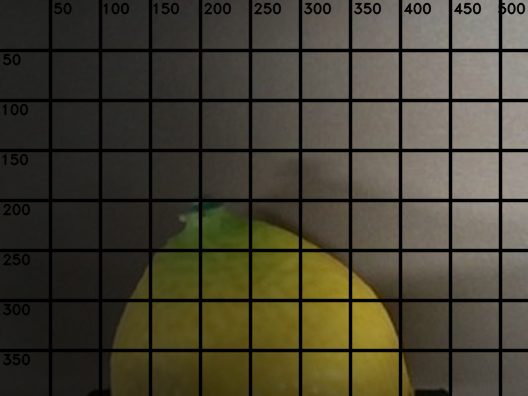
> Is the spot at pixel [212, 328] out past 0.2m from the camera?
no
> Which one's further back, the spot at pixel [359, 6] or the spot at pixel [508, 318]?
the spot at pixel [508, 318]
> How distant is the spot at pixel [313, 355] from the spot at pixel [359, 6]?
0.070m
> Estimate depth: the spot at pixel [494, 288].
0.174m
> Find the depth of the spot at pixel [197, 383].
0.139m
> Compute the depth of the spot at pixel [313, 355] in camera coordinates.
0.141m
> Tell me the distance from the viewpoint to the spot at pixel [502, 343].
0.181m
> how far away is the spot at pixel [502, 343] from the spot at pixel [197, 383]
0.082m
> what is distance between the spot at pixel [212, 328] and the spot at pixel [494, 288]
0.072m
